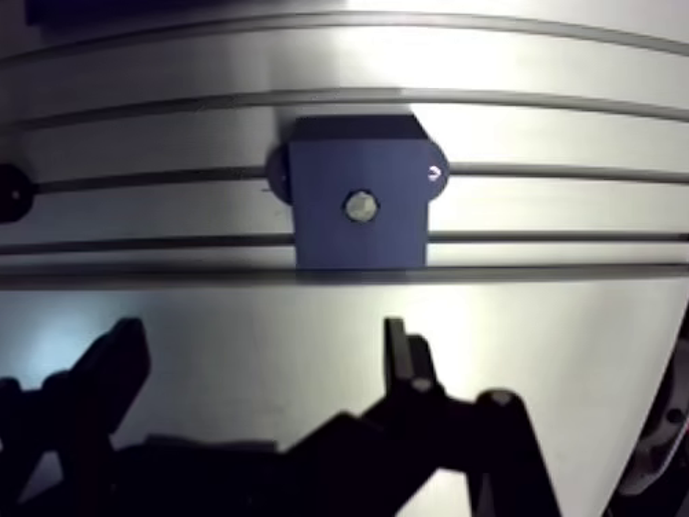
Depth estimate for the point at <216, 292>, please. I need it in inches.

15 inches.

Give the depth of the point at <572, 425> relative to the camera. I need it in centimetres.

44 centimetres.

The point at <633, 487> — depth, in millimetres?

482 millimetres.

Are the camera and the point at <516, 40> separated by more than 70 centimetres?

No.

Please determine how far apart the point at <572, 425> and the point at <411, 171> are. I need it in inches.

12 inches.

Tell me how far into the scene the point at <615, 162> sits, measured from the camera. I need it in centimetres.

34 centimetres.

